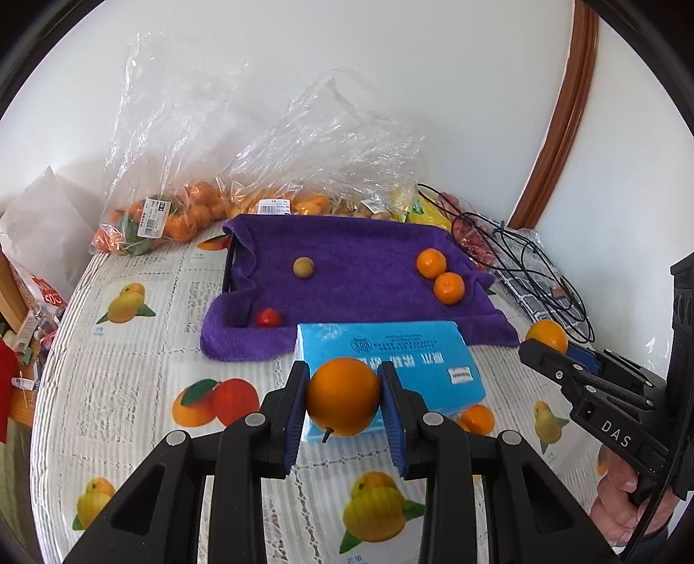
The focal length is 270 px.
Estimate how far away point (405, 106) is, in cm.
38.1
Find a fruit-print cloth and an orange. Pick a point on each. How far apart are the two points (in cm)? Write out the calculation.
Fruit-print cloth: at (126, 361), depth: about 20.3 cm
Orange: at (449, 286), depth: about 32.9 cm
Gap across the image: about 37.1 cm
Depth gap = 32.9 - 20.3 = 12.6 cm
Total distance = sqrt(gap across the image^2 + depth gap^2) = sqrt(37.1^2 + 12.6^2) = 39.2 cm
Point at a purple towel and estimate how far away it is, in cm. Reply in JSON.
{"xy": [365, 279], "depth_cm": 35.0}
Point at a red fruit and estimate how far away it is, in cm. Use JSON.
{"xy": [234, 398], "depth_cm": 21.3}
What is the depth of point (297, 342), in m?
0.217
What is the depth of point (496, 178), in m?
0.537
